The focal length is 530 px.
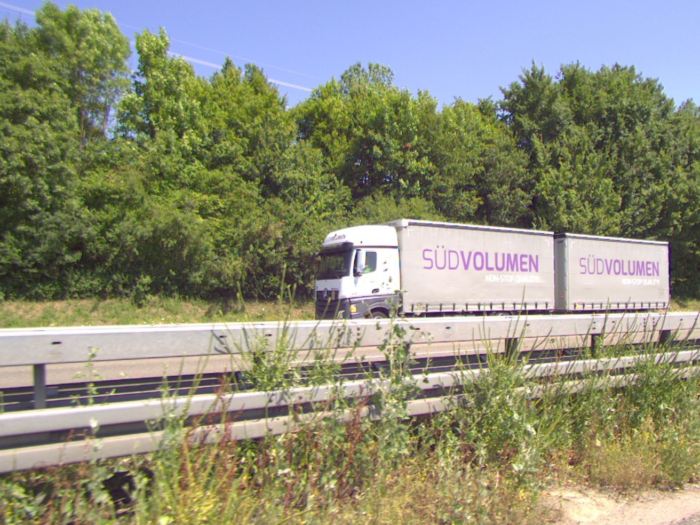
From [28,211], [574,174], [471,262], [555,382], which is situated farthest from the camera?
[574,174]

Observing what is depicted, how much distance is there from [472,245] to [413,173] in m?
17.0

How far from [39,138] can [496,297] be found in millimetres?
19526

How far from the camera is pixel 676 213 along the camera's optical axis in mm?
41450

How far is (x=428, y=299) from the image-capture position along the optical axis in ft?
62.0

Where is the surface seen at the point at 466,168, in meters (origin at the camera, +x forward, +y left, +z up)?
(34.33, -7.64, 5.89)

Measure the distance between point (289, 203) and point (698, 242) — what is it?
119ft

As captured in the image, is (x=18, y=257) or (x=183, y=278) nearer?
(x=18, y=257)

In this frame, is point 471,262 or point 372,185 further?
point 372,185

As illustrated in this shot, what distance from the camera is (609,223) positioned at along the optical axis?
3752 centimetres

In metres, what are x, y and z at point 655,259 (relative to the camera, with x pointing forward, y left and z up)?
(26.00, -15.44, 0.13)

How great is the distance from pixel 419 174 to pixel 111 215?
60.8 feet

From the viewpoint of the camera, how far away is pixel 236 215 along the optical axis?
25.6 metres

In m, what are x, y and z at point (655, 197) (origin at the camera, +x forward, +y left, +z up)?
(39.73, -23.44, 4.76)

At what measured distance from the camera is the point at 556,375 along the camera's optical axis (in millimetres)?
4764

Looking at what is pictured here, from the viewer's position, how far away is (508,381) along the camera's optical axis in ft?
13.6

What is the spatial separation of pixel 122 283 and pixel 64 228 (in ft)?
11.1

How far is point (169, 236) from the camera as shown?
953 inches

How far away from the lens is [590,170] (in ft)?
126

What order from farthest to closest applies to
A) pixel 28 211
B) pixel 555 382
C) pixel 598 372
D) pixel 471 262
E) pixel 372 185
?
pixel 372 185 > pixel 28 211 > pixel 471 262 > pixel 598 372 > pixel 555 382

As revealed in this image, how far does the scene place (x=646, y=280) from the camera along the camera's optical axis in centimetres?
2552

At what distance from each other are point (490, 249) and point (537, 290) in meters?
3.12

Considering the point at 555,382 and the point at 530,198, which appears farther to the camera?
the point at 530,198
